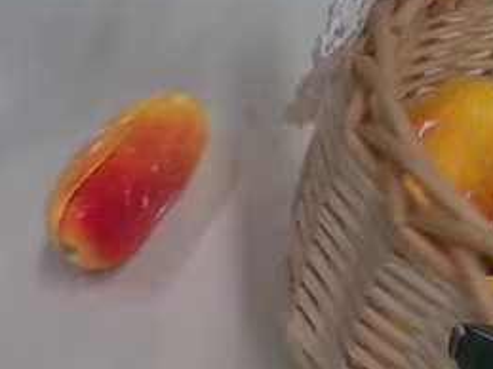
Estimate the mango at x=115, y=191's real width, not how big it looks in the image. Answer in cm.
Approximately 4.2 cm
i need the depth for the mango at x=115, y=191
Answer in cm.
Approximately 30.1 cm
